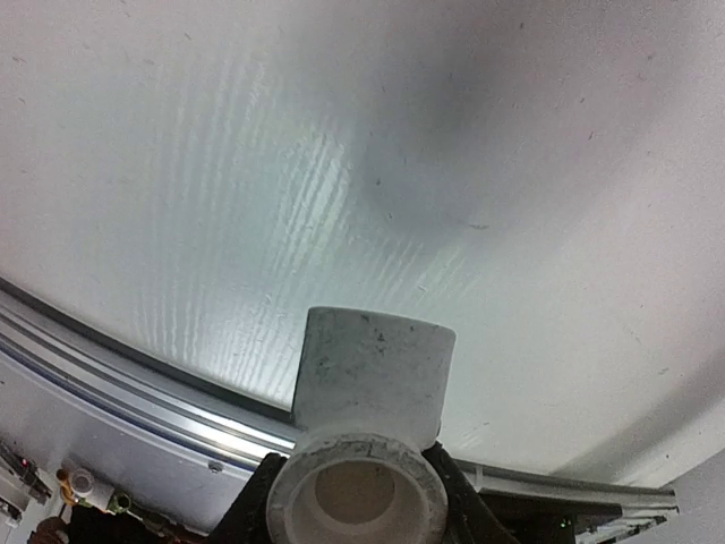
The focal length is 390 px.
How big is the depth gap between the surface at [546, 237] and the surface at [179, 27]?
roughly 0.032 metres
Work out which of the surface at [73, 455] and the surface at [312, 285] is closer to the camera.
the surface at [312, 285]
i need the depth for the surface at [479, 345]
roughly 0.165 metres
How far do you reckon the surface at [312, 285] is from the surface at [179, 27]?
roughly 0.105 metres
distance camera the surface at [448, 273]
roughly 0.142 metres
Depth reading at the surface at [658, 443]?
roughly 0.221 metres
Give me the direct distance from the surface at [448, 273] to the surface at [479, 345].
roughly 0.044 metres
